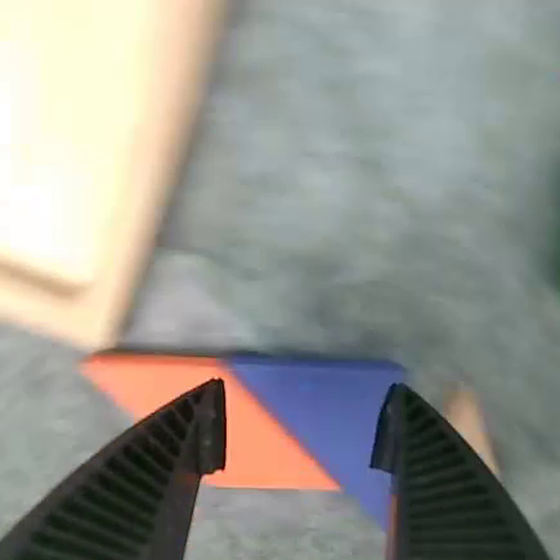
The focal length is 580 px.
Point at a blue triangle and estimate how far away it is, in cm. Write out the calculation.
Pixel: (327, 402)
Opposite edges: (301, 446), (390, 361)
Apparent size = √((390 − 301)² + (446 − 361)²) = 123 px
True size ≈ 3.3 cm
Depth = focal length × true size ÷ apparent size = 580 × 3.3 ÷ 123 = 15.6 cm
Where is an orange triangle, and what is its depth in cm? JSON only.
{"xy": [264, 457], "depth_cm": 16.2}
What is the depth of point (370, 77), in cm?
13.5
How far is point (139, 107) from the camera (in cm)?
13.2
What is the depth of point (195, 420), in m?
0.112
